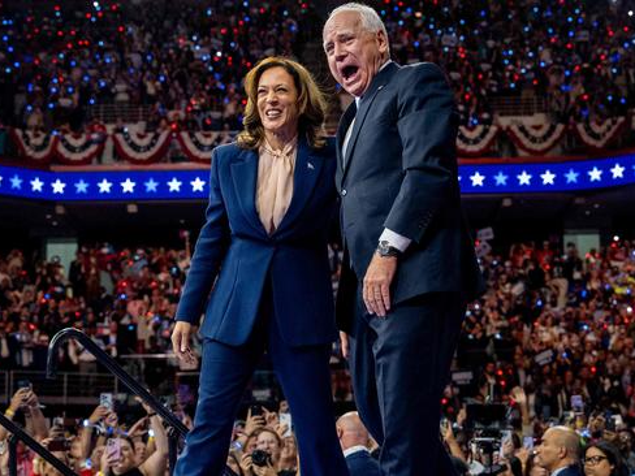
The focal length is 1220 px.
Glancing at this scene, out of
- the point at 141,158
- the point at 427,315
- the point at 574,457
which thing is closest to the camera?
the point at 427,315

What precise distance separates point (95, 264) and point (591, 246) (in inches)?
426

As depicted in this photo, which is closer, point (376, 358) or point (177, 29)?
point (376, 358)

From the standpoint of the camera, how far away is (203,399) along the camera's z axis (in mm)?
3675

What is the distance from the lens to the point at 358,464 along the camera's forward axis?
16.8 feet

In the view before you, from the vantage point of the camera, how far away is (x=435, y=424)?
10.9 feet

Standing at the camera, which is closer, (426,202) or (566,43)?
(426,202)

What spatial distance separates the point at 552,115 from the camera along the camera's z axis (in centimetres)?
2238

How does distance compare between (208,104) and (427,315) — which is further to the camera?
(208,104)

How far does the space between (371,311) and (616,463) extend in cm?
399

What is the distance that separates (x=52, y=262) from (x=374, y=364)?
56.7 feet

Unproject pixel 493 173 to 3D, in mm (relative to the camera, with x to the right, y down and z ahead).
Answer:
(3148, -1150, 21740)

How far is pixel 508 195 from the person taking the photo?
882 inches

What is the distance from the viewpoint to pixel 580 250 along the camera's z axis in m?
25.8

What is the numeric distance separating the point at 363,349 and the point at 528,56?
20.9 meters

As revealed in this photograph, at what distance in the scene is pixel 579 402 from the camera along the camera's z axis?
11.5m

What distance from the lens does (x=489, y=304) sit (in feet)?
57.2

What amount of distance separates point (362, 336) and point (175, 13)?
23231mm

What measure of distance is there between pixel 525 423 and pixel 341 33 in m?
10.4

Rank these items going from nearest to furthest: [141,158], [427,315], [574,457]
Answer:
[427,315] → [574,457] → [141,158]

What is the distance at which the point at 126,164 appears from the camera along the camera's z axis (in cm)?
2190

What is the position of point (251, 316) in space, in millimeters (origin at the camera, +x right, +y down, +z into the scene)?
(-202, 242, 3741)

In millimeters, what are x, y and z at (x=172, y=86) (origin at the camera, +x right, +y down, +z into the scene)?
(-2715, -2837, 22806)
